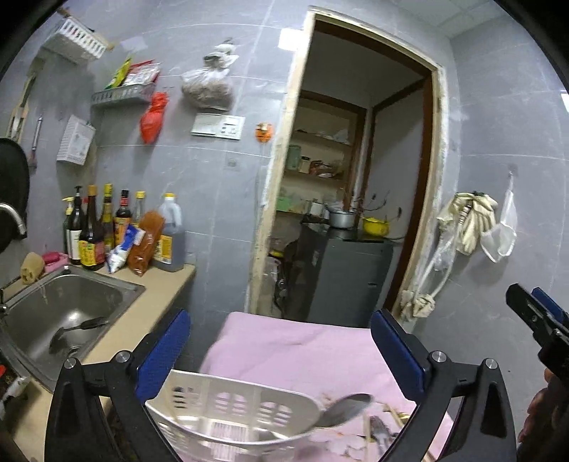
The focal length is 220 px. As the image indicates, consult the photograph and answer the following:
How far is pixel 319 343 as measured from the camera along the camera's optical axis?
18.36 inches

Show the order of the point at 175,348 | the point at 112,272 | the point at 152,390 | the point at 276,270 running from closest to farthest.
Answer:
the point at 152,390 < the point at 175,348 < the point at 112,272 < the point at 276,270

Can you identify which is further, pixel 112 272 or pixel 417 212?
pixel 417 212

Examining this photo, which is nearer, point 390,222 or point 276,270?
point 390,222

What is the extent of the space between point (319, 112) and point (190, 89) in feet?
5.682

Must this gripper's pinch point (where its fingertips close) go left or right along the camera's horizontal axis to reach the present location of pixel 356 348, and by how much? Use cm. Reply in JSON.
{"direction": "right", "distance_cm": 18.3}

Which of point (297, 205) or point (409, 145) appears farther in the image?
point (297, 205)

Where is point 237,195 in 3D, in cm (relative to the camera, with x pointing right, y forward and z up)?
(-14.6, 70.9, 17.5)

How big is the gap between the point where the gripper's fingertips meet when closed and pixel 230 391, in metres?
0.151

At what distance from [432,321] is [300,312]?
2.785ft

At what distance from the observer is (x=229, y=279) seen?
30.81 inches

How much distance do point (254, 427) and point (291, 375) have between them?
0.480 ft

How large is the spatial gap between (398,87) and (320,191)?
1.253 m

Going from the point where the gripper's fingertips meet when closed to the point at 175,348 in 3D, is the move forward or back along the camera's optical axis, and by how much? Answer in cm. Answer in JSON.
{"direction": "back", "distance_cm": 4.3}

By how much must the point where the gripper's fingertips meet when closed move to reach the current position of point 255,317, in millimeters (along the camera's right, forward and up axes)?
(-63, 395, -139)

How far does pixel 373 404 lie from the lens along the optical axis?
0.300 meters

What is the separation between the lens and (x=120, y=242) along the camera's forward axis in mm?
625

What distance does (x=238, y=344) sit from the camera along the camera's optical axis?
411mm

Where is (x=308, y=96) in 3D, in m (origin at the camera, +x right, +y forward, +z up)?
(0.257, 1.682, 1.417)

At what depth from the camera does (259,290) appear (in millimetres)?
820

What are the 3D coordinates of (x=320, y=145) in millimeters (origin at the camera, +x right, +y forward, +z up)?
(390, 1952, 1001)

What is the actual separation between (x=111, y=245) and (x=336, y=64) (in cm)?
223.5

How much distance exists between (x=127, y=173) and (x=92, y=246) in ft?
1.028

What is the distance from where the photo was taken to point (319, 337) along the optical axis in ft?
1.609

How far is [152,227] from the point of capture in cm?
59.4

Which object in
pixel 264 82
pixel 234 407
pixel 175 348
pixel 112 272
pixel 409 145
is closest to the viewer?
pixel 175 348

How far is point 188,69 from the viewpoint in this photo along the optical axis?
55.3 cm
